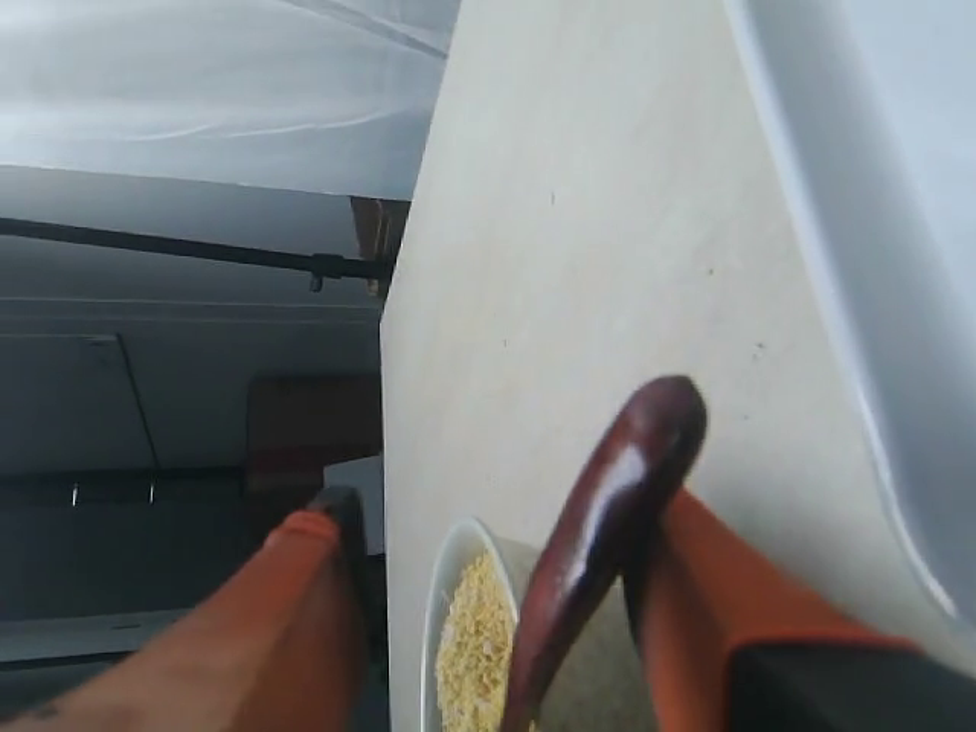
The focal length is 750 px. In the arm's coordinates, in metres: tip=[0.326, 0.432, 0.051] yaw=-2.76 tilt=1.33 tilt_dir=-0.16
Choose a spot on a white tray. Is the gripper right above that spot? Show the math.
White tray: pixel (862, 83)
Where the gripper would land: (859, 542)
Error right in the picture ≈ 0.012 m
Error up in the picture ≈ 0.086 m
Picture right, in the arm's axes = (cos(yaw), sin(yaw)) = (cos(-2.76), sin(-2.76)) = (-0.928, -0.372)
Picture up, in the arm's axes = (-sin(yaw), cos(yaw)) = (0.372, -0.928)
Move = error right × picture right + error up × picture up = 0.012 × (-0.928, -0.372) + 0.086 × (0.372, -0.928) = (0.021, -0.084) m
Goal = tip + move = (0.326, 0.432) + (0.021, -0.084) = (0.347, 0.348) m
Distance to move = √(0.021² + (-0.084)²) = 0.087 m
Lined up (within 0.02 m)? 0.087 ≥ 0.02, so no
